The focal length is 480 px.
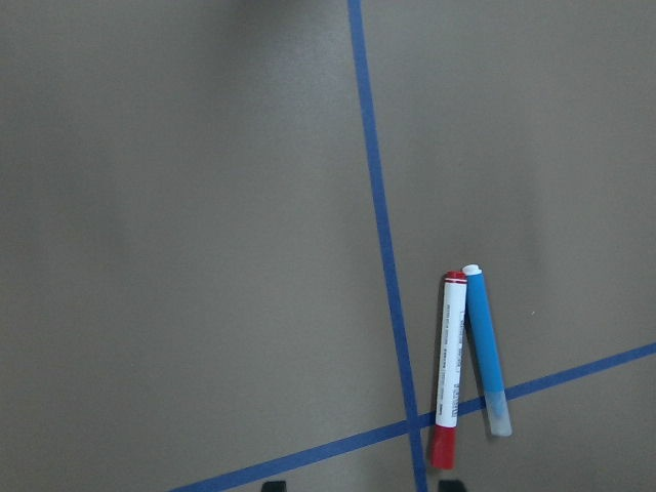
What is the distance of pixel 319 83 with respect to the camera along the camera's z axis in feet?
1.06

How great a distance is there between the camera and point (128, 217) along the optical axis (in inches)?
10.96

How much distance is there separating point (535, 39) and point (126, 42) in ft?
1.04

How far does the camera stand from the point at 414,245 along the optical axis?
0.35 m

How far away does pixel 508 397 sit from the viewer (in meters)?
0.38

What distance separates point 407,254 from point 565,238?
155mm

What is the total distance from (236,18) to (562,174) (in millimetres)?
289

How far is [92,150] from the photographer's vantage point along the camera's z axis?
27.2 cm

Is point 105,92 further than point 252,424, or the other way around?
point 252,424

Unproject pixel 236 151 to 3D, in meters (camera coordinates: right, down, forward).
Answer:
(-0.058, -0.061, 0.302)

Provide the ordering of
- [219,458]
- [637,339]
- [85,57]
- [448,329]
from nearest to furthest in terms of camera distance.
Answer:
[85,57], [219,458], [448,329], [637,339]

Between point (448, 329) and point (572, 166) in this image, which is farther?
point (572, 166)

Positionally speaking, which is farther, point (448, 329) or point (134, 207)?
point (448, 329)

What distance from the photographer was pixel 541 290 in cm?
39.4

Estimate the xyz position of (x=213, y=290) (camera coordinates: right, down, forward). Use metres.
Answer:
(-0.071, 0.027, 0.296)

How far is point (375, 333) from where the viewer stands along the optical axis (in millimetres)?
337

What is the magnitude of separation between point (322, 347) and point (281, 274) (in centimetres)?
5.8

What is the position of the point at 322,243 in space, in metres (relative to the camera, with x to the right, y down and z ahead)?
(-0.004, -0.003, 0.323)

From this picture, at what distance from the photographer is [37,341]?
26.0 centimetres

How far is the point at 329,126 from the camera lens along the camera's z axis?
0.33 meters

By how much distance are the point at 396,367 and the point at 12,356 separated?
0.779 feet

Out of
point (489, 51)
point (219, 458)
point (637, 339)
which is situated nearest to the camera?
point (219, 458)

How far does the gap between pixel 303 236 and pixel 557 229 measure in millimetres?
225
